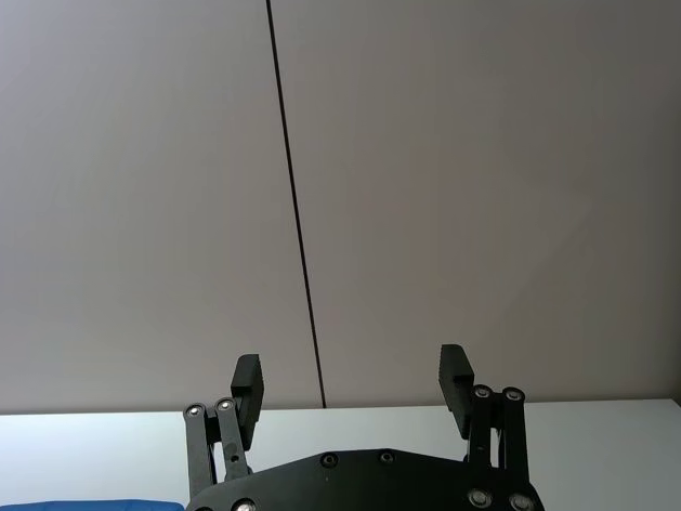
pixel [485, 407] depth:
14.2 centimeters
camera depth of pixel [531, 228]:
45.9 centimeters
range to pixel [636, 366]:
48.6 centimeters
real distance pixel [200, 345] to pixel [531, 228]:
43.3 centimeters
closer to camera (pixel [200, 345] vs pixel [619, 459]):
Pixel [619, 459]
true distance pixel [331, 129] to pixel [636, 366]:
43.8 centimeters
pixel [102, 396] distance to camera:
61.3 centimeters
